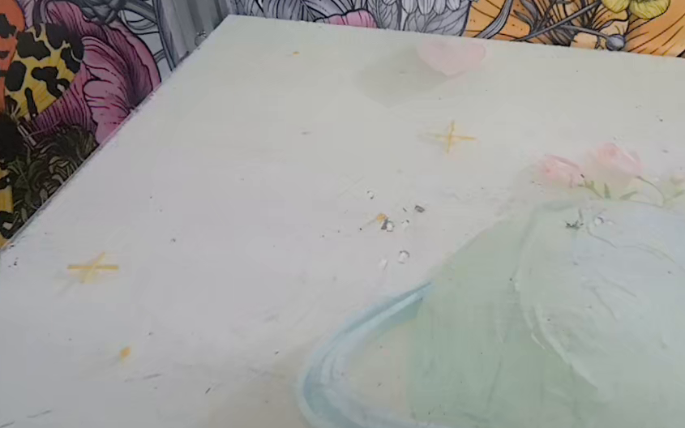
Q1. Of the two, the point at (462, 148) and the point at (642, 308), which one is farther back? Format: JSON
A1. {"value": "point at (462, 148)"}

Q2. What's the camera depth reading for the point at (155, 132) in millimetres? Format: JSON
A2. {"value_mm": 359}

Q3. Let me check the distance from the point at (462, 148) to the point at (593, 151). Measure in millimetres. Format: JSON
A3. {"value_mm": 79}

Q4. Find the depth of the point at (40, 370). Measure in millimetres. Format: JSON
A4. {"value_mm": 253}

Q5. Could you check which is nearer to the camera, the point at (440, 306) or the point at (593, 151)? Format: JSON
A5. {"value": "point at (440, 306)"}

Q6. Determine whether the point at (366, 237) is located at a distance greater than 100 mm from the camera. Format: JSON
A6. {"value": true}

Q7. How far is the point at (155, 132) away from the point at (366, 237) in millimetres? Format: JSON
A7. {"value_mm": 158}

